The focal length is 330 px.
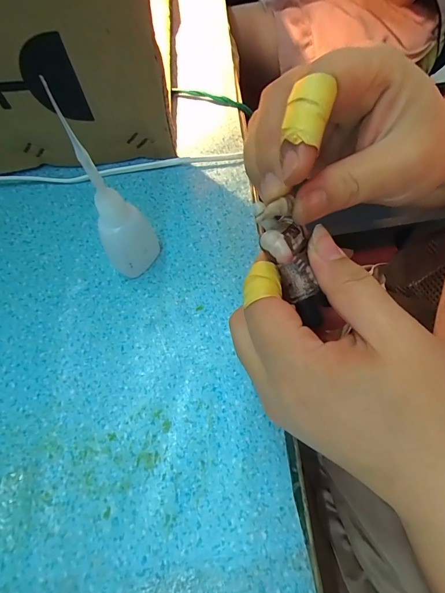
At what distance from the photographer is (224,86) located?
63.1 centimetres

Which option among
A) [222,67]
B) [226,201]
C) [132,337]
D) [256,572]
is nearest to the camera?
[256,572]

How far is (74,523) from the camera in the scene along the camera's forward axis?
166mm

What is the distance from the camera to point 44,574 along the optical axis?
156mm

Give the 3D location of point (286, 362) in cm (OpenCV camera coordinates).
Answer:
(2.3, 2.4, 11.9)

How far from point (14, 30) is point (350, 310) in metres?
0.24

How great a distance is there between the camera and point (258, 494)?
168 millimetres

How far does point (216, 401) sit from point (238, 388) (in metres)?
0.01

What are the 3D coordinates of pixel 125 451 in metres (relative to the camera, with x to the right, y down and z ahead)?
(-0.053, 0.085, 0.180)

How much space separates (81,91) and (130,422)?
0.715 ft

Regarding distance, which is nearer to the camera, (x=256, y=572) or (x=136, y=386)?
(x=256, y=572)

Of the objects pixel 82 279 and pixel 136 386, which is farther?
pixel 82 279

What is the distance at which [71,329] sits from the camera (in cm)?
21.3

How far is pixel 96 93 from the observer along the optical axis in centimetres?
22.6

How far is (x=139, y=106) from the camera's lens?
0.781 ft

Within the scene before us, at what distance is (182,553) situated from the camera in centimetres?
15.8

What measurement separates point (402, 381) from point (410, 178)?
9.1 centimetres

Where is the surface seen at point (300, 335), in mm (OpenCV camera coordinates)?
(29, 15, 123)

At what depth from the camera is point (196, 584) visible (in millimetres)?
153

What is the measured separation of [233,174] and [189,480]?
0.721 ft

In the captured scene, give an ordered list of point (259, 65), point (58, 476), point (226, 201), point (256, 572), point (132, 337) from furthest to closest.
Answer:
point (259, 65), point (226, 201), point (132, 337), point (58, 476), point (256, 572)

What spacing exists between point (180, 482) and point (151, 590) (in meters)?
0.04
